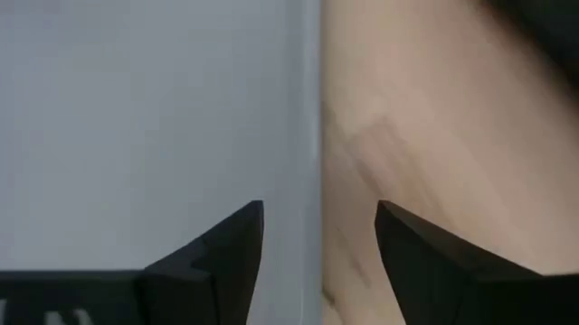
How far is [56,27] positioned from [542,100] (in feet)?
0.895

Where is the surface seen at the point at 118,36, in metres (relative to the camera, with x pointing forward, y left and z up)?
(0.177, 0.105, 0.079)

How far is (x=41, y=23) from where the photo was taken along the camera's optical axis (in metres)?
0.190

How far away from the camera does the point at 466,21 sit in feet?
0.445

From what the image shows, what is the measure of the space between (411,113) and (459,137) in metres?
0.024

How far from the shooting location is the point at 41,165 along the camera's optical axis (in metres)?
0.183

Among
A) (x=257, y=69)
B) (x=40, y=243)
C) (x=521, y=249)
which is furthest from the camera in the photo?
(x=40, y=243)

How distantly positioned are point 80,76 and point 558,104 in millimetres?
252

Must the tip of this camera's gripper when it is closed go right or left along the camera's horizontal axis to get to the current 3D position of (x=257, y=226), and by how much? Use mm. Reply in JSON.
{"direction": "left", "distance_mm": 21}

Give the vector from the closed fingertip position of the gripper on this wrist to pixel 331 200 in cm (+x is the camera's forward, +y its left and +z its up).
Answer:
(3.5, -0.8, 0.2)

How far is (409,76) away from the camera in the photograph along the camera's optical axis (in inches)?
5.50

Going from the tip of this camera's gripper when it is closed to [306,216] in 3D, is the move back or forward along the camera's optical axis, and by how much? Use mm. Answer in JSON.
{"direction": "forward", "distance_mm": 36}

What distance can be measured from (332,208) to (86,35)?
183mm

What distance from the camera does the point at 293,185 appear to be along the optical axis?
148 mm

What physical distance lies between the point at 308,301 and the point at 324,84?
10.7 cm

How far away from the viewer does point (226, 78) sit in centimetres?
16.0

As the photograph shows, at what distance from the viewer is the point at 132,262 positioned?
164 mm

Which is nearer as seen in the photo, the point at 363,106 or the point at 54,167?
the point at 363,106

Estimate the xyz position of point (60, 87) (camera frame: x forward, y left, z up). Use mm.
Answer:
(183, 146, 50)

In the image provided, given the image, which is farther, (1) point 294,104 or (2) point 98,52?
(2) point 98,52

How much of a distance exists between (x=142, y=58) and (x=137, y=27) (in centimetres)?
2.0

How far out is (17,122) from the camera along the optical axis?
0.189 meters

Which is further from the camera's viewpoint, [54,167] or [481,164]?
[54,167]

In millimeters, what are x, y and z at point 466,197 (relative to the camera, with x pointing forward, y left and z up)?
(131, -77, -14)

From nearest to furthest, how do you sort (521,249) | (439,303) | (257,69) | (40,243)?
(439,303) → (521,249) → (257,69) → (40,243)

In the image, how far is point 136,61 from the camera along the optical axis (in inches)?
6.79

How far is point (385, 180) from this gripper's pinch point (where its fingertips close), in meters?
0.046
